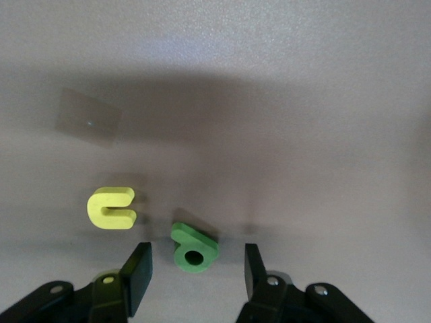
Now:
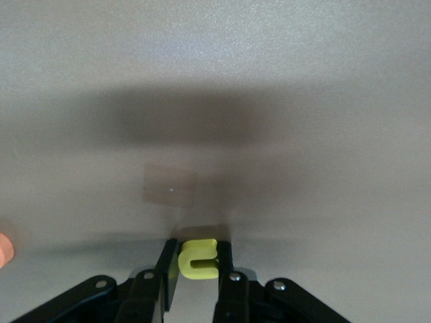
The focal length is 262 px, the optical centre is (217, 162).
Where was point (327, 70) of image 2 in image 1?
[271, 31]
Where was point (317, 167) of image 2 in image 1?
[245, 130]
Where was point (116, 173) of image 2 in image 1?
[28, 91]
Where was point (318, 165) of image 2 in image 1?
[247, 128]
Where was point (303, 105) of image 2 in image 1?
[242, 62]
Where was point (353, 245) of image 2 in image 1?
[266, 216]
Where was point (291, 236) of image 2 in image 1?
[208, 197]
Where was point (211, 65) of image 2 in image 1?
out of view
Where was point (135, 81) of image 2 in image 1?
out of view
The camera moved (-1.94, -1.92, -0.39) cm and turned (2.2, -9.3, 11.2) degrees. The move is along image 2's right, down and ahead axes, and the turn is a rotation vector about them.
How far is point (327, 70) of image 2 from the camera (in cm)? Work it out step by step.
Match in image 1: (271, 31)
Lens distortion: small
Without the rotation = (271, 31) rotated by (-2.2, 9.3, -11.2) degrees = (289, 26)
Parallax in y = 26 − 70 = -44 px
Pixels from centre = 26 − 162 = -136 px
Depth = (focal length × move down − pixels from centre × move ahead) / parallax = (262 × (-1.92) − (-136) × (-0.39)) / (-44) = (-503.04 − 53.04) / (-44) = -556.08 / (-44) = 12.6 cm
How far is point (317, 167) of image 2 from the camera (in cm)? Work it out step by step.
Match in image 1: (245, 130)
Lens distortion: small
Without the rotation = (245, 130) rotated by (-2.2, 9.3, -11.2) degrees = (283, 130)
Parallax in y = 130 − 167 = -37 px
Pixels from centre = 130 − 162 = -32 px
Depth = (focal length × move down − pixels from centre × move ahead) / parallax = (262 × (-1.92) − (-32) × (-0.39)) / (-37) = (-503.04 − 12.48) / (-37) = -515.52 / (-37) = 13.9 cm
